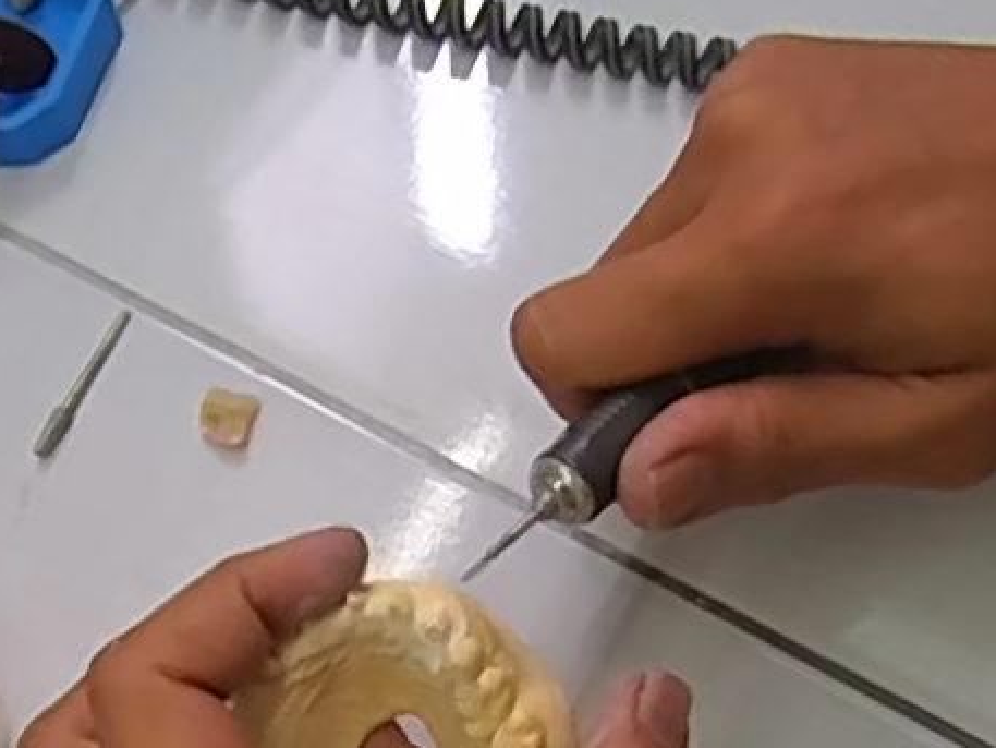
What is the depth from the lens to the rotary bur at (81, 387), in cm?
31.6
